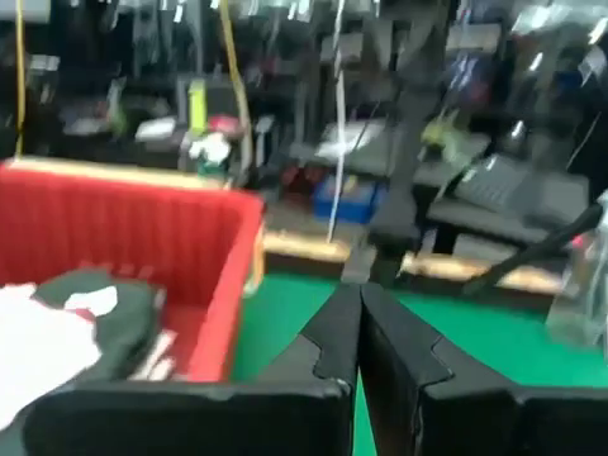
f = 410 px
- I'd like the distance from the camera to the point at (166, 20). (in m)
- approximately 3.20 m
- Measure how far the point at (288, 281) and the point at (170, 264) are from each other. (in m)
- approximately 0.24 m
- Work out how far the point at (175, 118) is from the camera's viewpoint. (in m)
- approximately 2.38 m
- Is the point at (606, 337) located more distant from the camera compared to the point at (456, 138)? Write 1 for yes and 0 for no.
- 0
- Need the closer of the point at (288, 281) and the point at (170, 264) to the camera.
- the point at (170, 264)
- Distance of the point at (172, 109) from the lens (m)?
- approximately 2.45 m
